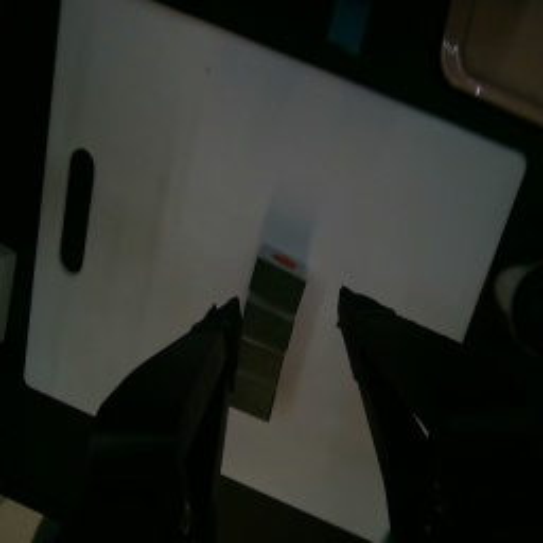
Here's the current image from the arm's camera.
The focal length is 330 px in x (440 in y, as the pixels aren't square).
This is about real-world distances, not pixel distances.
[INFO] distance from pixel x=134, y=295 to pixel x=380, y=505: 280 millimeters.
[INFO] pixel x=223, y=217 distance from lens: 291 millimeters.
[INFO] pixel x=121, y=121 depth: 288 millimeters.
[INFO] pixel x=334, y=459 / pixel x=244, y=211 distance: 194 millimeters.
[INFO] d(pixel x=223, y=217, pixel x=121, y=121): 109 millimeters.
